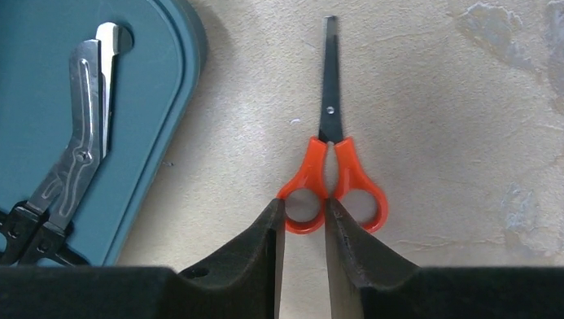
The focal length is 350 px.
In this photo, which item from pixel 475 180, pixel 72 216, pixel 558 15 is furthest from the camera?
pixel 72 216

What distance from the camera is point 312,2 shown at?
119 mm

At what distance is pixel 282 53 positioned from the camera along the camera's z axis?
128 millimetres

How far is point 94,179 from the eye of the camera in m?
0.159

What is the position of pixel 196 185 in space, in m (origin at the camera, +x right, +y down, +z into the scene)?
(-0.037, 0.011, 0.157)

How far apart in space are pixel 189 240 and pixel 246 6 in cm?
10.8

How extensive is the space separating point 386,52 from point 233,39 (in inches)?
2.14

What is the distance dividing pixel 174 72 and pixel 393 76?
0.080 m

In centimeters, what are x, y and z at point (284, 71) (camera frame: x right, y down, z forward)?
(0.1, -3.2, 13.0)

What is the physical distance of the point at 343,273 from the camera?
0.080m

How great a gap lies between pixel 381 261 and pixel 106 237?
14.3 centimetres

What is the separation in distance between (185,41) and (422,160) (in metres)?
0.098

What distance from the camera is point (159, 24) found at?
12.7 cm

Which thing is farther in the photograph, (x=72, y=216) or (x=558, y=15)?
(x=72, y=216)

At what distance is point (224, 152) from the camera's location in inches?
5.82

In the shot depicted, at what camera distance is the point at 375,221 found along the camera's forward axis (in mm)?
153

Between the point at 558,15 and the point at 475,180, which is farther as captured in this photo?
the point at 475,180

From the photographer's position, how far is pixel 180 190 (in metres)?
0.159

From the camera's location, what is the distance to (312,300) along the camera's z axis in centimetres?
18.1

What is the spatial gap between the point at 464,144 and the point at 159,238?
143mm

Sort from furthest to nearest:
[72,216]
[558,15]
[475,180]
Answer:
[72,216]
[475,180]
[558,15]

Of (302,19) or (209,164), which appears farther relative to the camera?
(209,164)

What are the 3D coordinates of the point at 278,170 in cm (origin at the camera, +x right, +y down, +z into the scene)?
(-0.1, 0.5, 14.9)
